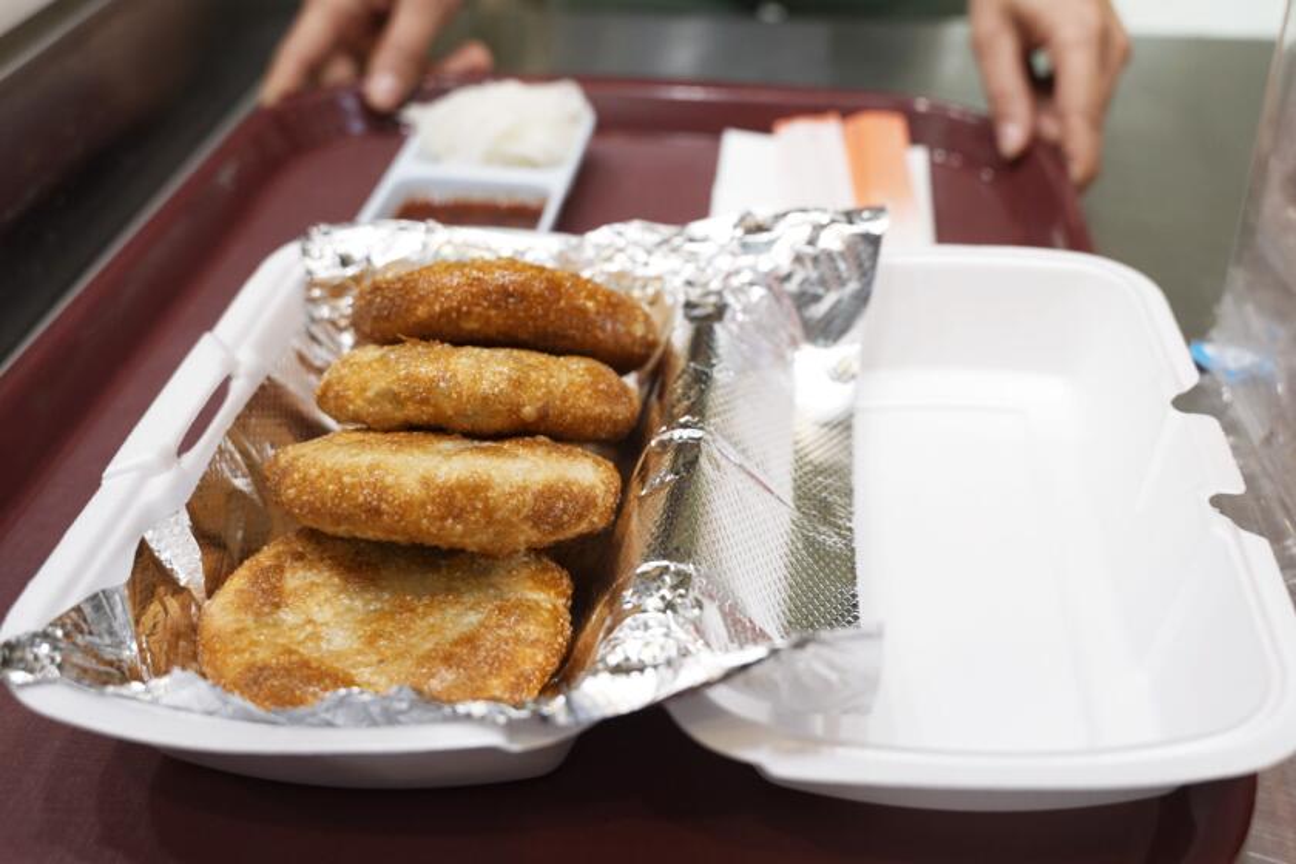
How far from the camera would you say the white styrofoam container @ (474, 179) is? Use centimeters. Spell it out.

Fifty-two centimetres

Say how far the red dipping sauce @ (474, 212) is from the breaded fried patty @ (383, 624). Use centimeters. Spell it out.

Twenty-two centimetres

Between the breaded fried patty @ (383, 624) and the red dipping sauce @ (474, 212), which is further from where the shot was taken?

The red dipping sauce

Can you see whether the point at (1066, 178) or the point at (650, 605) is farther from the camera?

The point at (1066, 178)

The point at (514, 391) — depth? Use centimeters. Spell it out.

Thirty-five centimetres

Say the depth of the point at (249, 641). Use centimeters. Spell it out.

Thirty-four centimetres

